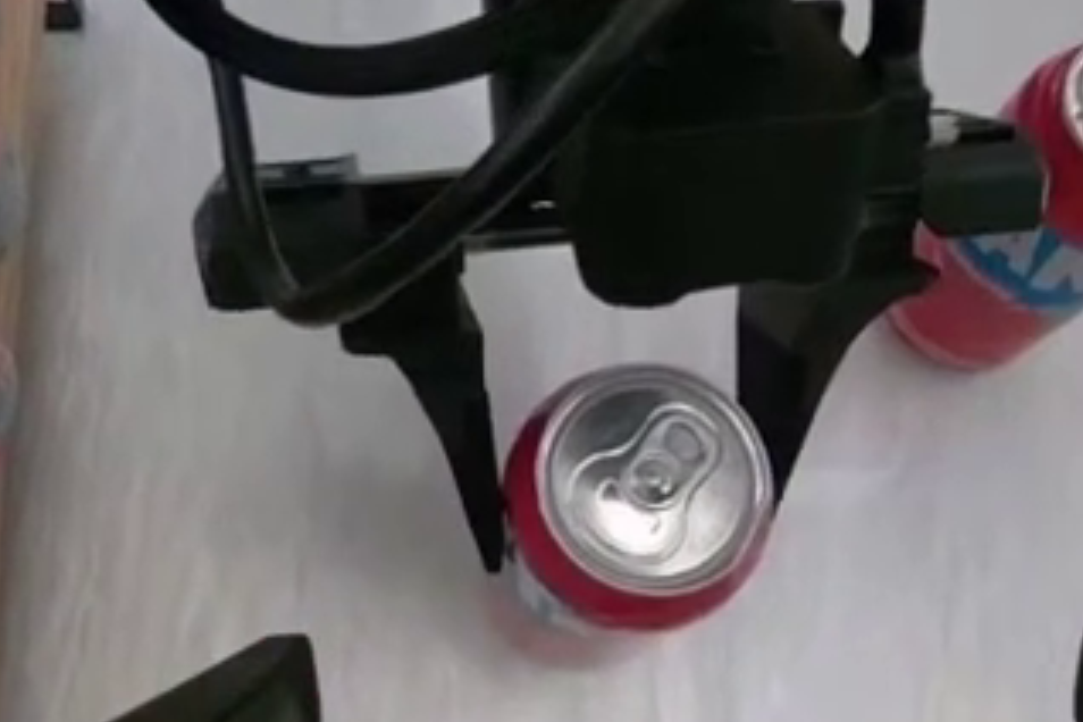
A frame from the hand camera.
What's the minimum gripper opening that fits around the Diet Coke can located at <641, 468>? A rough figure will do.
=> 61 millimetres
